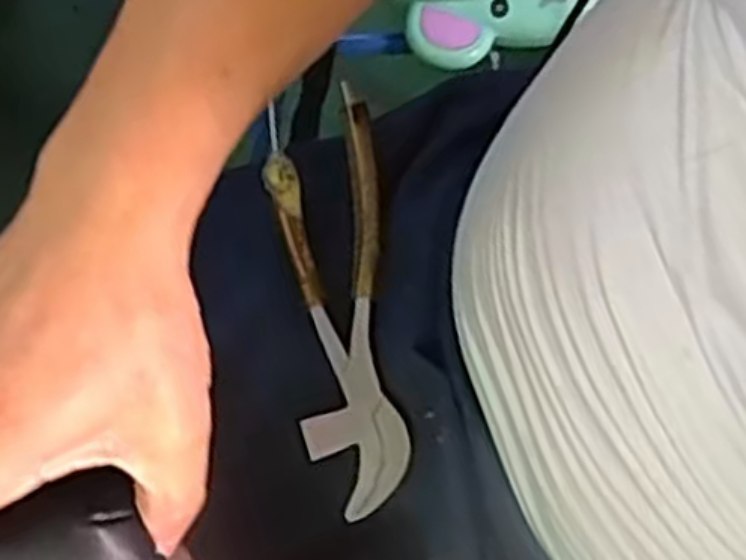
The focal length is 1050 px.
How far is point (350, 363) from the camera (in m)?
0.462
